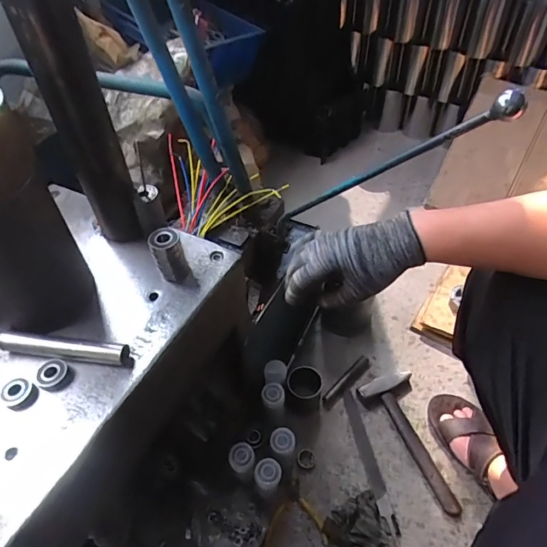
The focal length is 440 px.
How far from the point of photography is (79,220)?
0.668m

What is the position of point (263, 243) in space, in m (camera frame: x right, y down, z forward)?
(-0.019, -0.060, 0.870)

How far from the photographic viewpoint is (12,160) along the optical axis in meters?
0.416

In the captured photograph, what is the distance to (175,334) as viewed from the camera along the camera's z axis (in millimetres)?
529

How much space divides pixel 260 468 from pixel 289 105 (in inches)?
45.73

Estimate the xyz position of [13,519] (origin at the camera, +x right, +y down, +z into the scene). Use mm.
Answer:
(-236, 223, 397)

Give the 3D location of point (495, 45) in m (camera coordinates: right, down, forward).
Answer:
(0.670, -0.688, 1.319)

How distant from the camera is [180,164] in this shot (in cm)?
77.8

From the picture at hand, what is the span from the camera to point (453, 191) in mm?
1309

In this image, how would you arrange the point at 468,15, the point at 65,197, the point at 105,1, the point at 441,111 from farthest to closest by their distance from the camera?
1. the point at 441,111
2. the point at 468,15
3. the point at 105,1
4. the point at 65,197

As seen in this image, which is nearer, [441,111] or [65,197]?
[65,197]

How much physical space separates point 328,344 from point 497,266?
592mm

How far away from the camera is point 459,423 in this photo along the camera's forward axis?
836mm

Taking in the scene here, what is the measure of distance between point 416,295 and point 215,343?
54.8cm

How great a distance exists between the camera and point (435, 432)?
2.829 feet

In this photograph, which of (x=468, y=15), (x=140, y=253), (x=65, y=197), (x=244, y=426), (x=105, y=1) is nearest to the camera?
(x=140, y=253)

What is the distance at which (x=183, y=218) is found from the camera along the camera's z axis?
2.530ft

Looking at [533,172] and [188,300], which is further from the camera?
[533,172]

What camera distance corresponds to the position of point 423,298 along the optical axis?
1.106 metres

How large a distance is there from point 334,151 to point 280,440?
1109 mm

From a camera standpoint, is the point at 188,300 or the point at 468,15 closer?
the point at 188,300

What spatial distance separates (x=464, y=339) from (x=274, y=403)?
0.373 m

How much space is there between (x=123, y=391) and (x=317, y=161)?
122.4 centimetres
